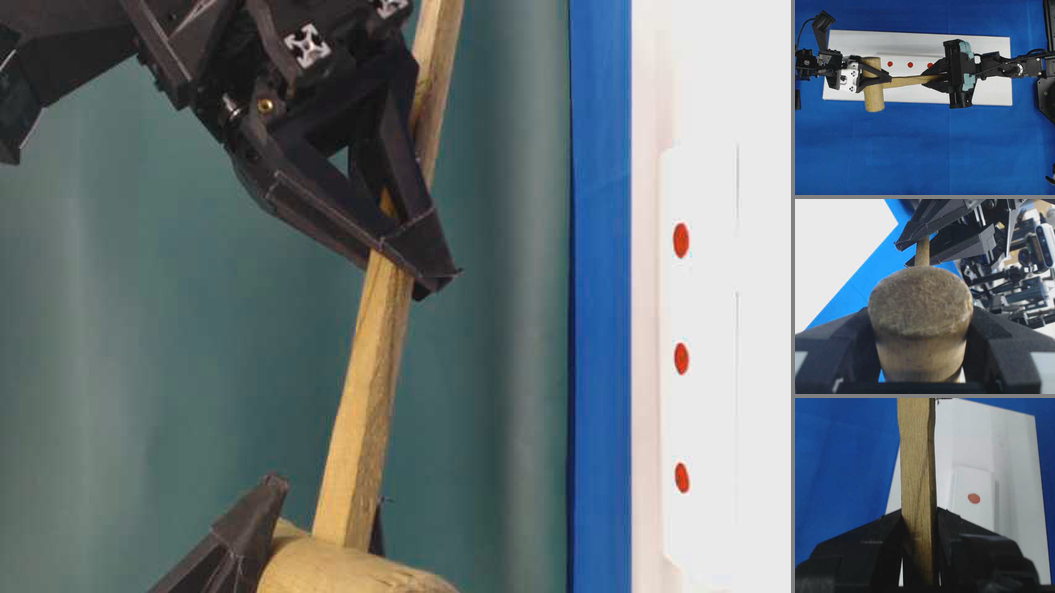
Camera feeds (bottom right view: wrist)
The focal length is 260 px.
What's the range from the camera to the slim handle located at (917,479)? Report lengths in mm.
134 mm.
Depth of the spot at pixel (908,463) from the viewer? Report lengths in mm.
137 mm.
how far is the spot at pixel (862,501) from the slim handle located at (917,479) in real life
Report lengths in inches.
9.1 in.
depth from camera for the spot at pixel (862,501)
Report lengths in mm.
352 mm.
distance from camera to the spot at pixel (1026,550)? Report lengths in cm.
35.1 cm.
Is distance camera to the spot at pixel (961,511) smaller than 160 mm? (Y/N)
N.
